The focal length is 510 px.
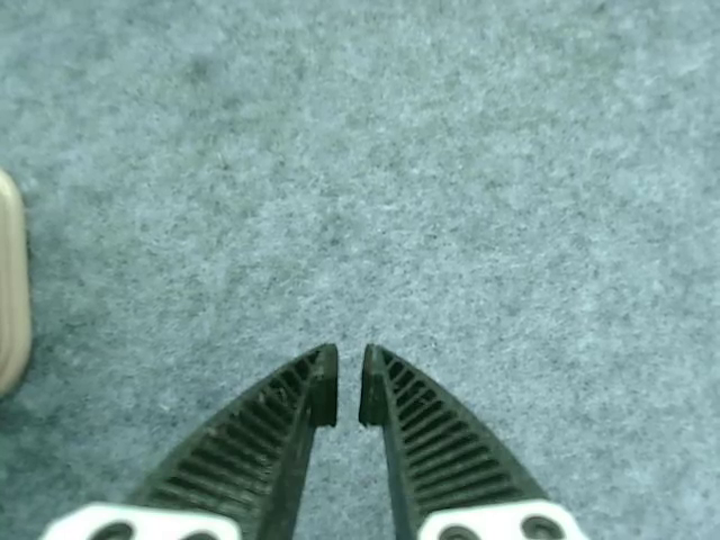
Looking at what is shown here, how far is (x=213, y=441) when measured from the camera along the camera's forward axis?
9.1cm

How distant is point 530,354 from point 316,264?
9.9 centimetres

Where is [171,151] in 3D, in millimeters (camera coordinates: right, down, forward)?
(-81, -50, 226)

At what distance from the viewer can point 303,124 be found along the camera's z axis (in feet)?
0.753

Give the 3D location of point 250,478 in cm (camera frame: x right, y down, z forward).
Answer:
(-1.7, 3.6, 8.5)

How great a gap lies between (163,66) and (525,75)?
0.165m

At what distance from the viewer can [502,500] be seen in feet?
0.268

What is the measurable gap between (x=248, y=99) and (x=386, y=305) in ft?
0.364

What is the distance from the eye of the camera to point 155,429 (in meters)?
0.211

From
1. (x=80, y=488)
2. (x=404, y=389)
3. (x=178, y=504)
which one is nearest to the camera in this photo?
(x=178, y=504)

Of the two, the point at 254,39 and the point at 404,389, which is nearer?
the point at 404,389

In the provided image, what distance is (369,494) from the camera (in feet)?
0.684

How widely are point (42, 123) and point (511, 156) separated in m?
0.209

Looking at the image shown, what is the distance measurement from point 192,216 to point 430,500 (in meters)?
0.173

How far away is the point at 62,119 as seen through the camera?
0.745 feet

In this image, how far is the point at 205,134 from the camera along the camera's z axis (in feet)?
0.746

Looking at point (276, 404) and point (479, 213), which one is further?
point (479, 213)

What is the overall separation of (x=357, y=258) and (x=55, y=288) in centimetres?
12.8

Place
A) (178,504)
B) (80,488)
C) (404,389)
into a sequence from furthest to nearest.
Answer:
(80,488), (404,389), (178,504)

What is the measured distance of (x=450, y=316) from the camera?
0.722 ft

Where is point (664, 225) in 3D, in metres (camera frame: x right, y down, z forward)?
(0.138, -0.017, 0.230)

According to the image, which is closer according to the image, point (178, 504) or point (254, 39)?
point (178, 504)

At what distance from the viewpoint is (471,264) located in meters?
0.224
